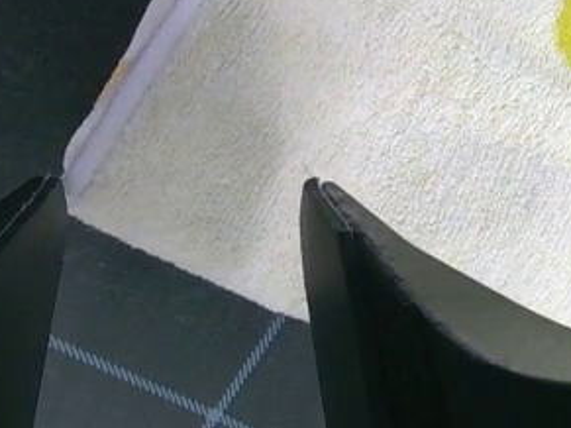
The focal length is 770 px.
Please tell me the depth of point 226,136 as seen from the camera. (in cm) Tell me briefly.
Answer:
The range from the camera to point 226,136 is 16.0 cm.
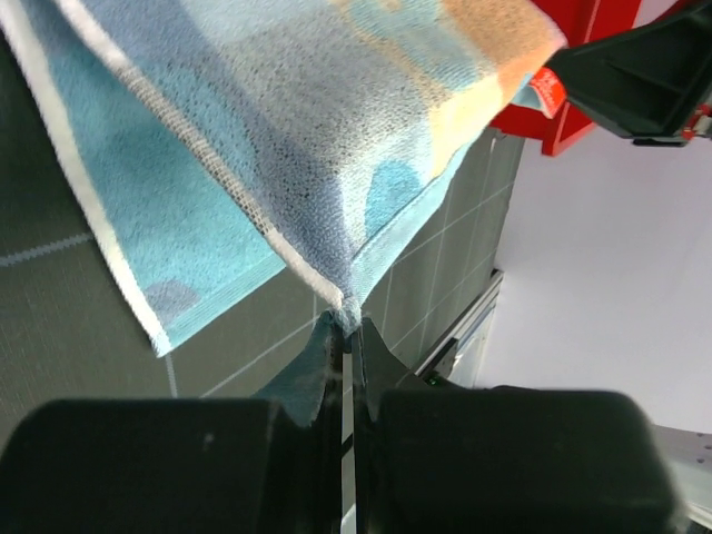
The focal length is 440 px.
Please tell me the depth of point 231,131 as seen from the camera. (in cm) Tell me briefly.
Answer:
The range from the camera to point 231,131 is 12.7 cm.
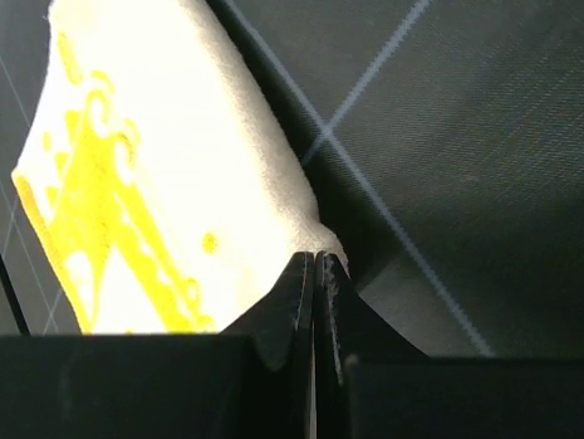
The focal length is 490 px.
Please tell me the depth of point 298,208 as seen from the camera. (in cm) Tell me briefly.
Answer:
The range from the camera to point 298,208 is 16.8 cm.
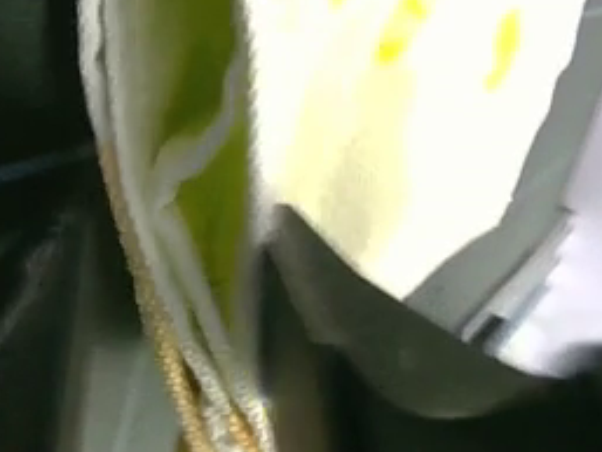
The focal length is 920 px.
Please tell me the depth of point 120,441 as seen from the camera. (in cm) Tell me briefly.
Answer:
The range from the camera to point 120,441 is 20.8 cm.
